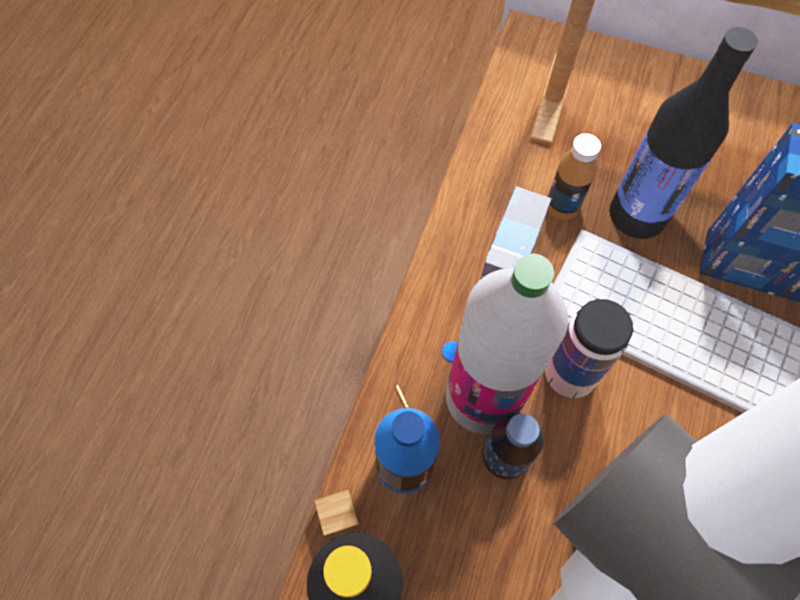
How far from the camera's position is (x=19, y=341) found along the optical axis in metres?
1.670

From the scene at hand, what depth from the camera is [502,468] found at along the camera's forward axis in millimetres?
744

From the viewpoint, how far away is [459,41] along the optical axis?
6.869 ft

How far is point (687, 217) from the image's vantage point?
0.931 m

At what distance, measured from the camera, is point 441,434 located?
31.62 inches

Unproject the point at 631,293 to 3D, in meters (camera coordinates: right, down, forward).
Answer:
(0.280, -0.008, 0.864)

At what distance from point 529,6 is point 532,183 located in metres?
0.316

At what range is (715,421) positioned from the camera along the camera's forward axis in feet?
2.672

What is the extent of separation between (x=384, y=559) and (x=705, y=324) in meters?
0.512

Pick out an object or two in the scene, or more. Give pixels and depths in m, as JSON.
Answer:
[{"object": "bottle", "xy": [406, 450], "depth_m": 0.661}, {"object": "cube", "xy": [336, 514], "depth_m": 0.729}]

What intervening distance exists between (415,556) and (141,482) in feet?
3.224

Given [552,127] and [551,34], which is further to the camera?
[551,34]

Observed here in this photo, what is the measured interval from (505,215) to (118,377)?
1.214m

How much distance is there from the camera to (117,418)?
159.6 cm

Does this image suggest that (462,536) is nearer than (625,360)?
Yes

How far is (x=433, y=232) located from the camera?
0.916m

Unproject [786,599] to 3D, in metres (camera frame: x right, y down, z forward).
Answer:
(0.215, 0.167, 0.398)

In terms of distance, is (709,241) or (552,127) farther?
(552,127)
